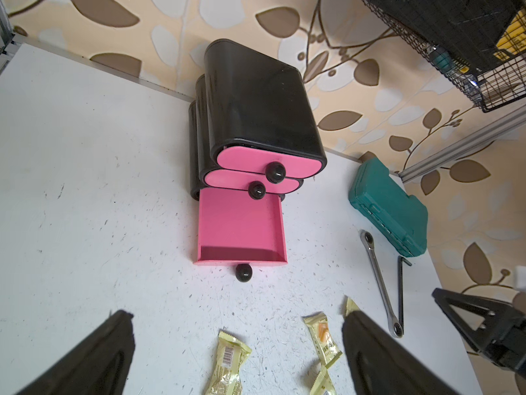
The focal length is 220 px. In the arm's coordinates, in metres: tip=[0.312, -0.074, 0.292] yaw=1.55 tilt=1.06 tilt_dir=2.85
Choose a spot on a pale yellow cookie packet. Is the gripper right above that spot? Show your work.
Pale yellow cookie packet: pixel (325, 346)
Spot straight below the gripper: (155, 331)
Offset right in the image ≈ 0.308 m
Offset up in the image ≈ -0.024 m
Image right, in the arm's axes = (cos(yaw), sin(yaw)) = (cos(1.55), sin(1.55)) = (0.021, 1.000)
Image up, in the arm's axes = (-sin(yaw), cos(yaw)) = (-1.000, 0.021)
Move = offset right × image right + offset up × image up = 0.308 × (0.021, 1.000) + (-0.024) × (-1.000, 0.021) = (0.030, 0.307) m
New position = tip + move = (0.312, -0.074) + (0.030, 0.307) = (0.342, 0.233) m
Distance to move = √(0.030² + 0.307²) = 0.308 m
Lined up (within 0.02 m)? 0.308 ≥ 0.02, so no
